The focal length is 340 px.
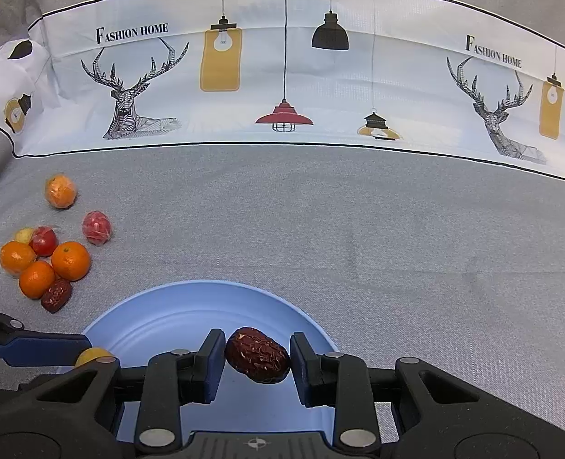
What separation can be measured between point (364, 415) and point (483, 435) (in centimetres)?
2.7

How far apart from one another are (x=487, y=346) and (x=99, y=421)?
0.276m

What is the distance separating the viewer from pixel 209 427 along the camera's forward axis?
0.188 m

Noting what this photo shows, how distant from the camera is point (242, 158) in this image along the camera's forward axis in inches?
16.15

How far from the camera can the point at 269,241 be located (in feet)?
1.024

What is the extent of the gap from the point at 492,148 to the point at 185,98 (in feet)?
1.596

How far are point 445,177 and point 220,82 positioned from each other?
1.147 ft

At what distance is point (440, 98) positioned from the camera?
0.496 meters

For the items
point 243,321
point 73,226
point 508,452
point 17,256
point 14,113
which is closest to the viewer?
point 508,452

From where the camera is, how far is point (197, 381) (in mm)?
89

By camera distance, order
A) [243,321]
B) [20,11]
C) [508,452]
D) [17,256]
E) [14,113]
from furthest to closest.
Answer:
[20,11] → [14,113] → [17,256] → [243,321] → [508,452]

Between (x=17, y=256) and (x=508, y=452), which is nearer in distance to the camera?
(x=508, y=452)

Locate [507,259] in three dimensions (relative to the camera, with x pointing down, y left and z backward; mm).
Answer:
(25, -234, -300)

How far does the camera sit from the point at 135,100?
0.490m

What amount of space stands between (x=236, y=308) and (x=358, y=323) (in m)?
0.093

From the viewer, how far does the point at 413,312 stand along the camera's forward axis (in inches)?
10.14

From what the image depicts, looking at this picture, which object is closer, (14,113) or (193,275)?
(193,275)

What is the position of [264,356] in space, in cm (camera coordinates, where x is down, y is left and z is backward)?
(5.0, 0.7, -12.9)

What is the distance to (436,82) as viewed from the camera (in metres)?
0.488

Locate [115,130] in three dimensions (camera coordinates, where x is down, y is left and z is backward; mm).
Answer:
(-160, 255, -476)

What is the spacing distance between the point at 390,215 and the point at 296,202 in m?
0.097

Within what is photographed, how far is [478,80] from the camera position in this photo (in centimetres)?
48.2

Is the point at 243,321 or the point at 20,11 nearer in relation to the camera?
the point at 243,321
